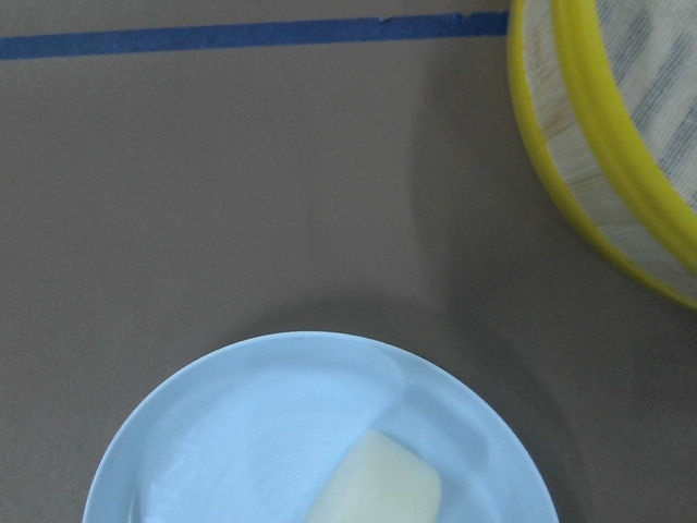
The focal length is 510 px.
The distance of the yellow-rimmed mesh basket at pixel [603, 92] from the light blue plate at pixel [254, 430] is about 17.1 cm.
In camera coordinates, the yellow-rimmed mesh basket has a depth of 13.8 cm.
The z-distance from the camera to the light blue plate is 20.5 cm.
